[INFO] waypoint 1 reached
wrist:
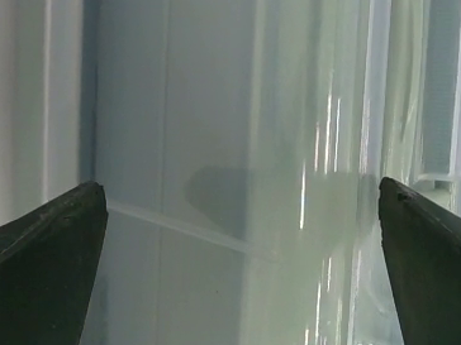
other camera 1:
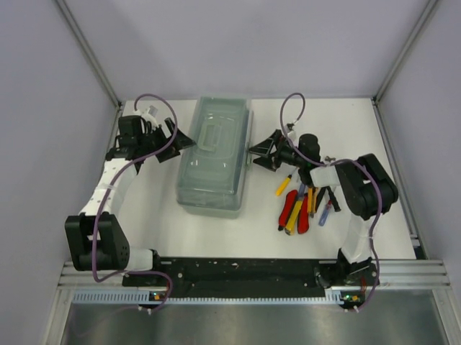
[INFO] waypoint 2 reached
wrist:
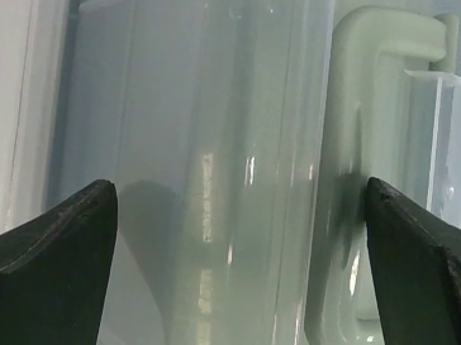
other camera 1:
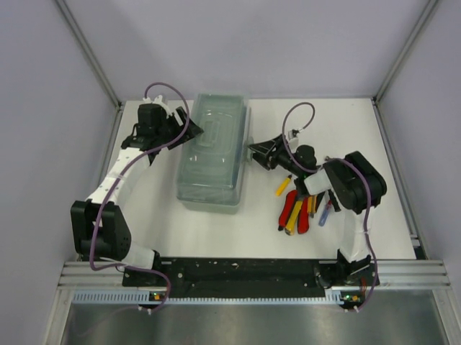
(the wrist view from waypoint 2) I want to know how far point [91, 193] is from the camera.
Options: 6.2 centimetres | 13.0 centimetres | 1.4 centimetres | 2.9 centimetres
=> 13.0 centimetres
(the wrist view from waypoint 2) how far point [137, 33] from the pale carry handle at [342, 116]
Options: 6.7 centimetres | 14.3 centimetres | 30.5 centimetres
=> 6.7 centimetres
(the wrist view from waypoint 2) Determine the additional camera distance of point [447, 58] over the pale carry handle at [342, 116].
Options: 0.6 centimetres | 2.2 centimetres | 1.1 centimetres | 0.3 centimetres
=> 2.2 centimetres
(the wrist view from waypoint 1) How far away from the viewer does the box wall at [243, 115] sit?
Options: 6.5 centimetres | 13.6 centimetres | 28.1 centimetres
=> 13.6 centimetres
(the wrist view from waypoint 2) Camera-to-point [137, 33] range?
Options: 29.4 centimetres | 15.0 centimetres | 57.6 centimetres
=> 15.0 centimetres
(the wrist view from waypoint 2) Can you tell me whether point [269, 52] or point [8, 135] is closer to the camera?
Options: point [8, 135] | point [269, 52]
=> point [269, 52]
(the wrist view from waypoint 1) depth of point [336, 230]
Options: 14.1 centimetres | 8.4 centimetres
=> 14.1 centimetres
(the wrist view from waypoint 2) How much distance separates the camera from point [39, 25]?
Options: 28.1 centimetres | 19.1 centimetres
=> 28.1 centimetres
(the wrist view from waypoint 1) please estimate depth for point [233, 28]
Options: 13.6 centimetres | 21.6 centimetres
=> 13.6 centimetres
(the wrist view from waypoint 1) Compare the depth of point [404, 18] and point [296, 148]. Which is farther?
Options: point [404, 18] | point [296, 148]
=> point [404, 18]
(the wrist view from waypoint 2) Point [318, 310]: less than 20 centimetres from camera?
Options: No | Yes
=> Yes
